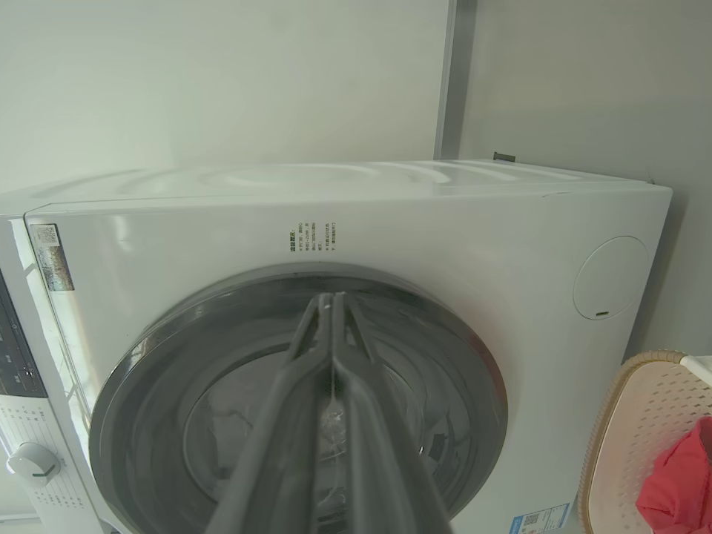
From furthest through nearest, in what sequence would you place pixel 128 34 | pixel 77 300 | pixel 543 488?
1. pixel 128 34
2. pixel 543 488
3. pixel 77 300

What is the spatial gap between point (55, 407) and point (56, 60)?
2.675ft

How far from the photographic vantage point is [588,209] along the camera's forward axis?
1.424 feet

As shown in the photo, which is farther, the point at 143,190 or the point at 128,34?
the point at 128,34

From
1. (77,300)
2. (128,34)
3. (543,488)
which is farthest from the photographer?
(128,34)

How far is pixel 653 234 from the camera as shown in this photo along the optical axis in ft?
1.52

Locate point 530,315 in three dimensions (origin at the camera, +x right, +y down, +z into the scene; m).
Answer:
(0.222, 0.062, 0.464)

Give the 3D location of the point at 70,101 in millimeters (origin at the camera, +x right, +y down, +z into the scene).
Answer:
(-667, -388, 845)

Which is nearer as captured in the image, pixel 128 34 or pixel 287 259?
pixel 287 259

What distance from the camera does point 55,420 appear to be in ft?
1.37

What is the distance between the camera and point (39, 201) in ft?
1.33

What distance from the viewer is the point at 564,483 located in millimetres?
573

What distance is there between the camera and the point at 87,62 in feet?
2.72

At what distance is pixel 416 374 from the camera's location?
42.1 centimetres

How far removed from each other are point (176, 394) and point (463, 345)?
328mm

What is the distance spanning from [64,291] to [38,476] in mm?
278

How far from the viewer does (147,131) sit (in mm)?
895

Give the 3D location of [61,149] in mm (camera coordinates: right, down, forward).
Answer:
(-714, -287, 873)

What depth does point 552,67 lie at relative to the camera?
0.69 meters

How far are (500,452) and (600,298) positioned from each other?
0.24 meters

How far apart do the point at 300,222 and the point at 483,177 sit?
30.4 cm

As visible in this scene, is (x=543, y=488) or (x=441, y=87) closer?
(x=543, y=488)

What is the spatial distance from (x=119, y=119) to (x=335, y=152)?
0.53 m
